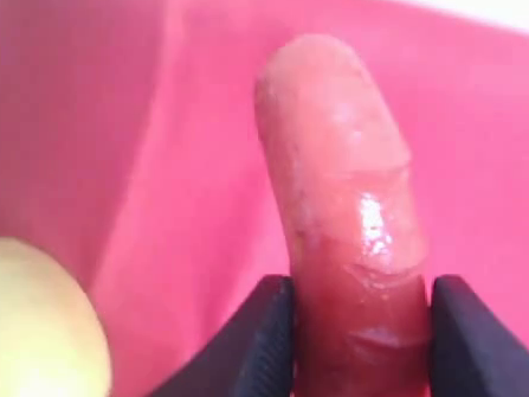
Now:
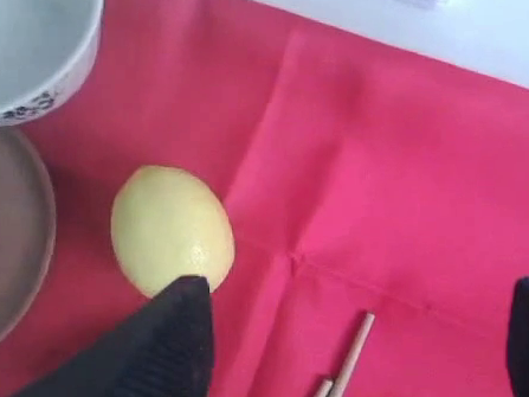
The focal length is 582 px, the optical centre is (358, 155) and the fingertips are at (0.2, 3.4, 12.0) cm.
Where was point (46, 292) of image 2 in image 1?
out of view
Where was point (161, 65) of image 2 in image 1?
out of view
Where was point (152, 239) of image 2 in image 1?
out of view
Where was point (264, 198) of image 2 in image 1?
[152, 279]
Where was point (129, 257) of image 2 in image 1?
out of view
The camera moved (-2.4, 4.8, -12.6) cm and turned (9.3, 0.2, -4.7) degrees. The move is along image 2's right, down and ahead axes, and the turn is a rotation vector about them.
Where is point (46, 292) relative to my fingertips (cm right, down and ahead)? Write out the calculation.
Match in image 1: out of view, so can't triangulate
Depth by eye ≈ 32.2 cm
Right of the camera ≈ -17.0 cm
Down from the camera ≈ 7.5 cm
From the fingertips = (right, down, depth) − fingertips = (-17.0, 7.5, 32.2) − (0.2, 3.4, 12.0) = (-17.2, 4.1, 20.2) cm
If I closed now, would that point be between the fingertips? no
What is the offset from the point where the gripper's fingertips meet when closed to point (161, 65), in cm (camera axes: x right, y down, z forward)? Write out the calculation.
Match in image 1: out of view, so can't triangulate
Depth by eye ≈ 34.2 cm
Right of the camera = (x − centre x) × depth / focal length = (161 − 358) × 34.2 / 582 = -11.6 cm
Down from the camera = (y − centre y) × depth / focal length = (65 − 155) × 34.2 / 582 = -5.3 cm
From the fingertips = (right, down, depth) − fingertips = (-11.6, -5.3, 34.2) − (0.2, 3.4, 12.0) = (-11.8, -8.7, 22.2) cm
If I closed now, would that point be between the fingertips? no
